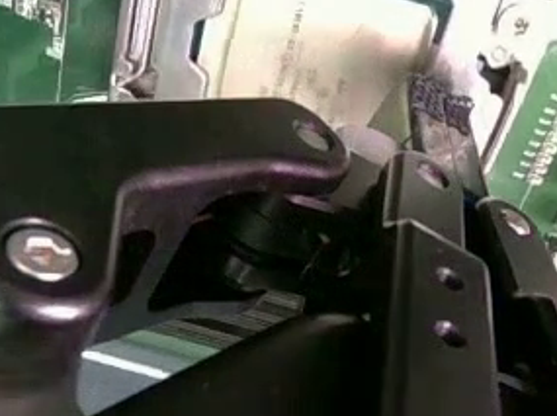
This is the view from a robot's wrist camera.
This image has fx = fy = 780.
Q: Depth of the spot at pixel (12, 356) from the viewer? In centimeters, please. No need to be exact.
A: 7 cm
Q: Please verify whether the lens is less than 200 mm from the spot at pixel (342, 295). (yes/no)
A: yes
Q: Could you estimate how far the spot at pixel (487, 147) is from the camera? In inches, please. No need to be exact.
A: 7 in
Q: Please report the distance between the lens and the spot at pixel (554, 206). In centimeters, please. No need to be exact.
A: 18 cm
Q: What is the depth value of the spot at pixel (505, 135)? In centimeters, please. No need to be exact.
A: 17 cm
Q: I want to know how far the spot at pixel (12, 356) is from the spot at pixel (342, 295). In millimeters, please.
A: 52 mm
